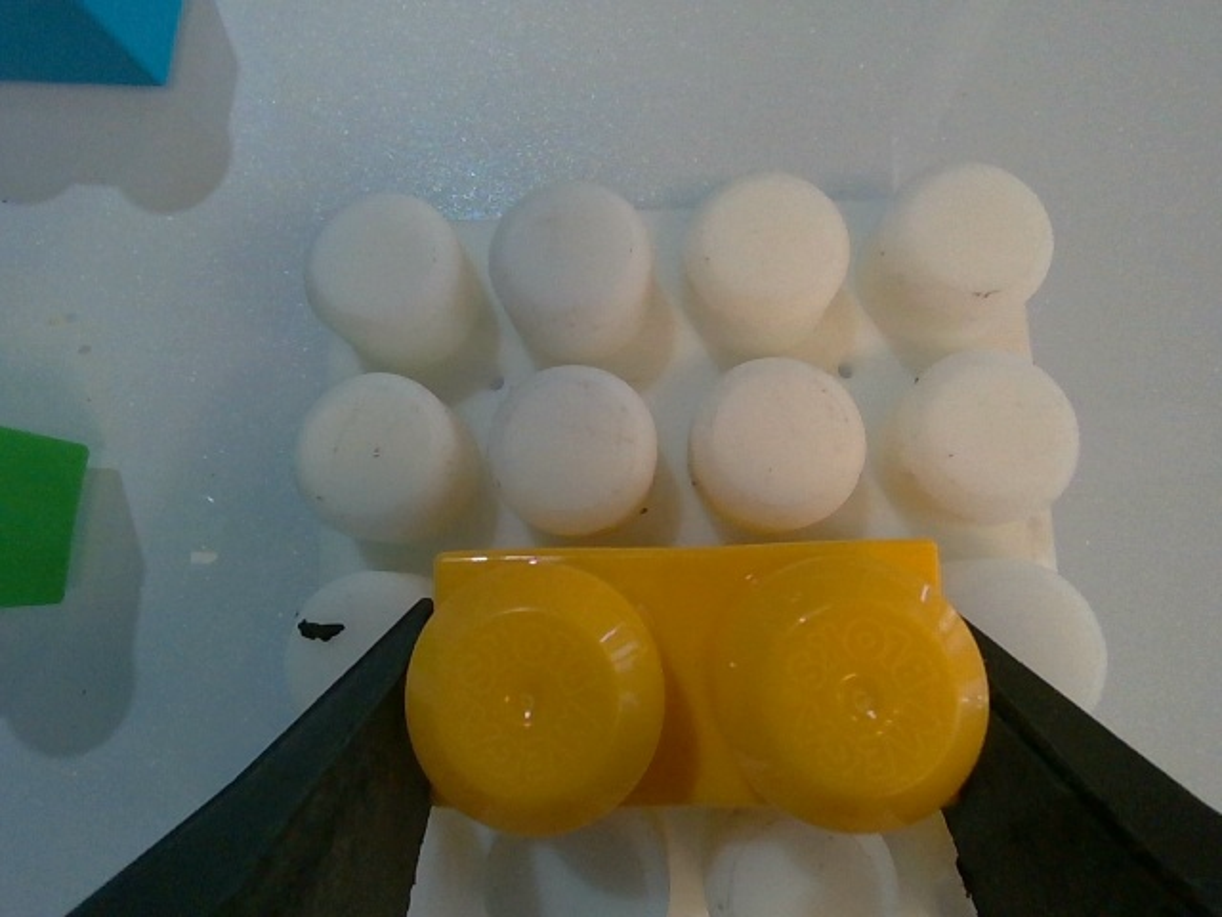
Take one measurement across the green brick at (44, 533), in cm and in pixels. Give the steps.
Actual size ≈ 3.1 cm
Opposite edges: (44, 436), (44, 604)
Size in the image = 604 − 436 = 168 px
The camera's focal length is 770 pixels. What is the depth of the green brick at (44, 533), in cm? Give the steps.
Depth = focal length × actual size ÷ size in the image = 770 × 3.1 ÷ 168 = 14.2 cm
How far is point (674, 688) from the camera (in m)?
0.086
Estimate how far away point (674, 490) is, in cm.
12.4
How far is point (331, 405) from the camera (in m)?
0.118
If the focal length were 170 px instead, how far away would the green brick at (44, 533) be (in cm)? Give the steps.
Depth = focal length × actual size ÷ size in the image = 170 × 3.1 ÷ 168 = 3.1 cm
